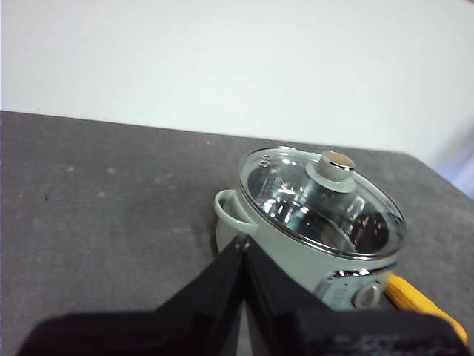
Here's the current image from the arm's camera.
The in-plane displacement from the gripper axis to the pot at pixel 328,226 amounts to 14.2 cm to the right and 19.7 cm down.
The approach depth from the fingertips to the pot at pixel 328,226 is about 37.8 cm.
